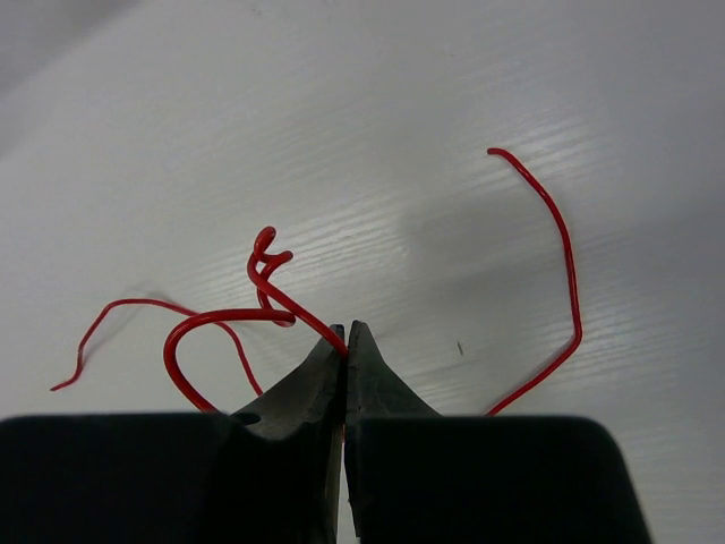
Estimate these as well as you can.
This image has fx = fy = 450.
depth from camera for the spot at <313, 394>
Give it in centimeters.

8.6 cm

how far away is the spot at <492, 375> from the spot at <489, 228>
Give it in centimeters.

6.7 cm

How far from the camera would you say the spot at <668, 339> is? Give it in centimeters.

17.9 cm

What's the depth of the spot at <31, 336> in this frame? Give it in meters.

0.290 m

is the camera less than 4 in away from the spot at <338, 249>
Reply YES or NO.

NO

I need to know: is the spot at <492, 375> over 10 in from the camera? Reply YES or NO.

NO

